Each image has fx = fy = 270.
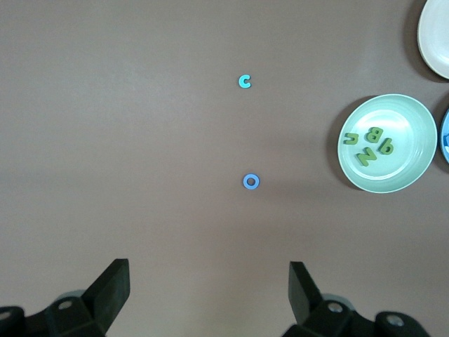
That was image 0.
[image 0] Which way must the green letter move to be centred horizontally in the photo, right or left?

left

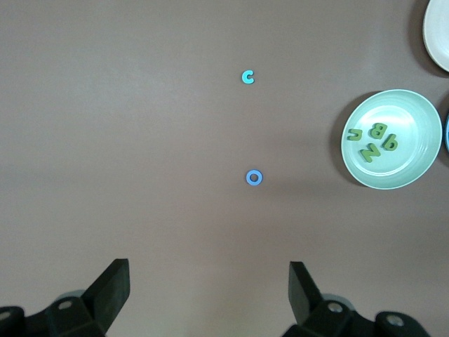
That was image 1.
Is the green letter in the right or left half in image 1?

right

